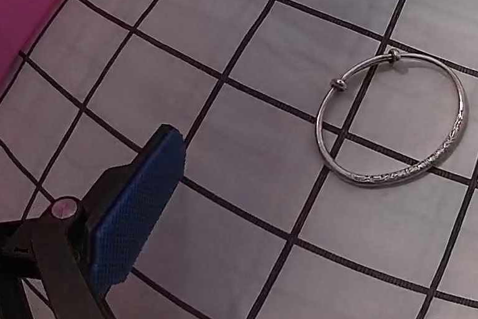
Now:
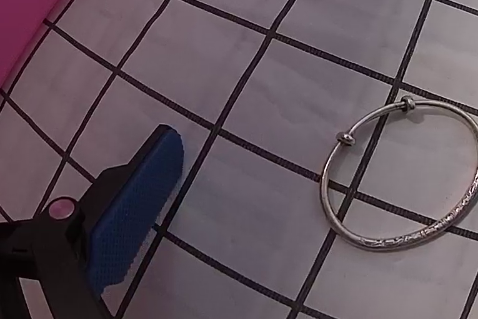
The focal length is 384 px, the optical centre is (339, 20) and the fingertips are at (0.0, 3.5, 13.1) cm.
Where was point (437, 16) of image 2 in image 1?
out of view
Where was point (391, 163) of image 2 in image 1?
[379, 107]
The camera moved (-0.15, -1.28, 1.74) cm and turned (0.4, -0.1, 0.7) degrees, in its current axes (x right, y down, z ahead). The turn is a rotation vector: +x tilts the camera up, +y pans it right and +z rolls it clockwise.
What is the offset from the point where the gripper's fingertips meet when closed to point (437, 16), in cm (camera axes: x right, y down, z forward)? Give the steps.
Match in image 1: out of view, so can't triangulate
Depth ≈ 13.9 cm
Right of the camera = (x - centre x) × depth / focal length = (437 - 339) × 13.9 / 384 = 3.5 cm
Down from the camera = (y - centre y) × depth / focal length = (16 - 20) × 13.9 / 384 = -0.1 cm
Offset = (right, down, depth) - fingertips = (3.5, -0.1, 13.9) - (0.0, 3.5, 13.1) = (3.5, -3.6, 0.8) cm
Between the fingers? no
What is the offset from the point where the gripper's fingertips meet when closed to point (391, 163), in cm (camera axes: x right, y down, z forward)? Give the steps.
Match in image 1: (379, 107)
Lens distortion: too large to triangulate
Depth ≈ 11.1 cm
Right of the camera ≈ 1.6 cm
Down from the camera ≈ 4.4 cm
Offset = (right, down, depth) - fingertips = (1.6, 4.4, 11.1) - (0.0, 3.5, 13.1) = (1.6, 0.9, -2.0) cm
Between the fingers? yes
